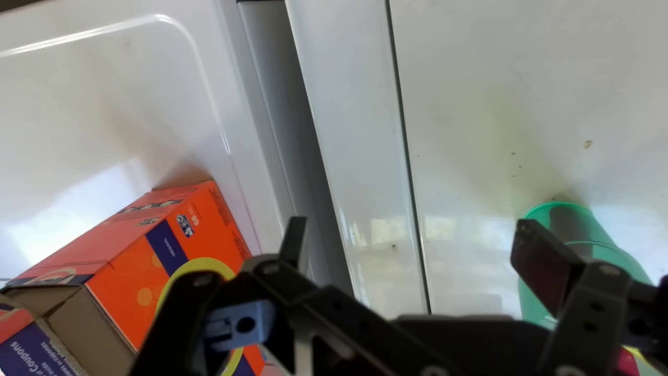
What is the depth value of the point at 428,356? 7.3cm
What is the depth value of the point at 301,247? 13.2cm
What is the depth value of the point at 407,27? 31.9cm
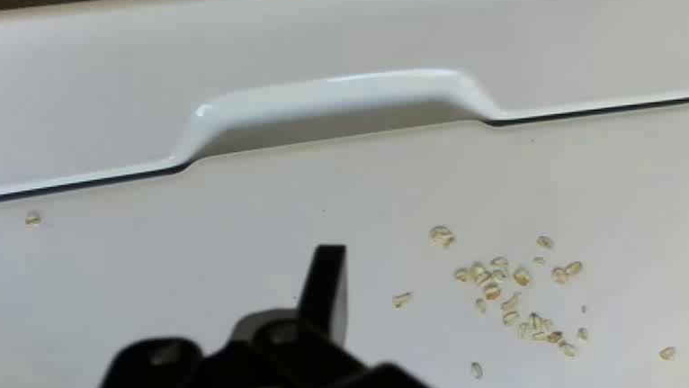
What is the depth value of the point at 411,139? 33.6cm
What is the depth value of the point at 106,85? 31.7cm
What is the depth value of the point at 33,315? 34.2cm
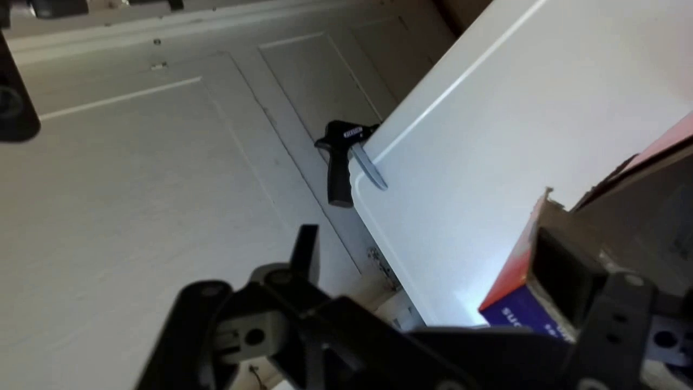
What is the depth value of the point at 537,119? 44.4cm
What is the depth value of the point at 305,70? 115.1cm
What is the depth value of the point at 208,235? 87.8cm
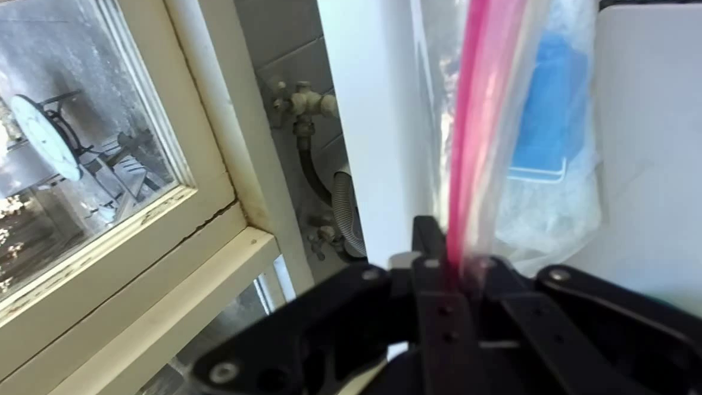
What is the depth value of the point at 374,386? 8.5cm
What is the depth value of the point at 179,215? 54.6cm
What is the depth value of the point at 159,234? 53.0cm
